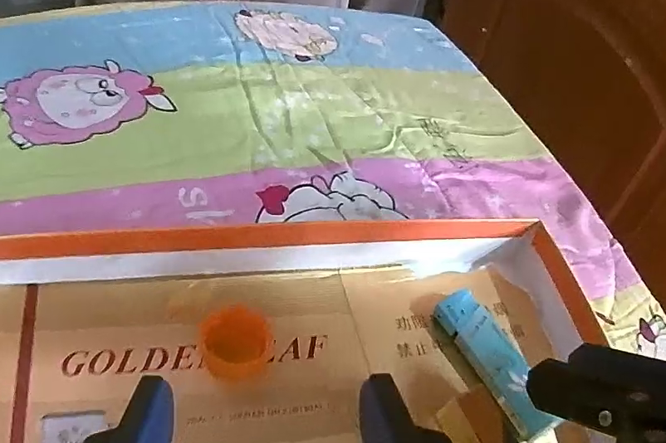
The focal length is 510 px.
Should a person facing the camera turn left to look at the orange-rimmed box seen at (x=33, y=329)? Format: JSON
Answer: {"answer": "no"}
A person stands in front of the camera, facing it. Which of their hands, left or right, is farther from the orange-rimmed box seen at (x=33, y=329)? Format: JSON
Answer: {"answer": "left"}
